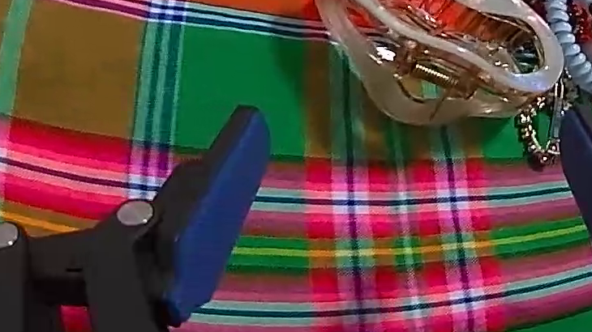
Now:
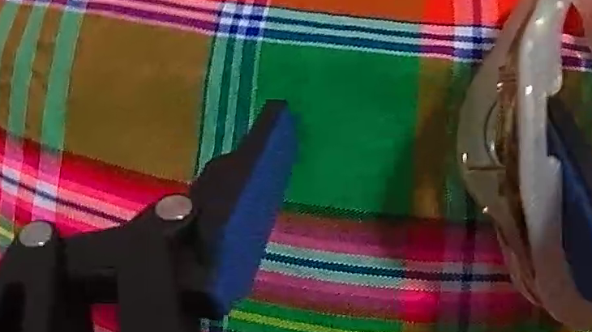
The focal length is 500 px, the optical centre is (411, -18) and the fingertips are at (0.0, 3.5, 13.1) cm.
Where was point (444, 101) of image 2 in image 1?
[325, 74]
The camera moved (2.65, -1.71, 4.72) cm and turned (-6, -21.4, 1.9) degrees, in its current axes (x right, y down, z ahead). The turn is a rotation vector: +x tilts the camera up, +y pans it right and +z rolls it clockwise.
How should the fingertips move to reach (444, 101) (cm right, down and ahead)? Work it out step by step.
Same point in image 1: (325, 74)
Lens distortion: small
Corrected for the turn = (325, 74) rotated by (6, 21.4, -1.9) degrees = (516, 20)
Parallax in y = 20 − 101 = -81 px
Pixels from centre = 20 − (-18) = 38 px
Depth = (focal length × move down − pixels from centre × move ahead) / parallax = (500 × (-1.71) − 38 × 4.72) / (-81) = (-855 − 179.36) / (-81) = -1034.36 / (-81) = 12.8 cm
Right of the camera = (x − centre x) × depth / focal length = (444 − 411) × 12.8 / 500 = 0.8 cm
Down from the camera = (y − centre y) × depth / focal length = (101 − (-18)) × 12.8 / 500 = 3.0 cm
From the fingertips = (right, down, depth) − fingertips = (0.8, 3.0, 12.8) − (0.0, 3.5, 13.1) = (0.8, -0.5, -0.3) cm
Between the fingers? yes
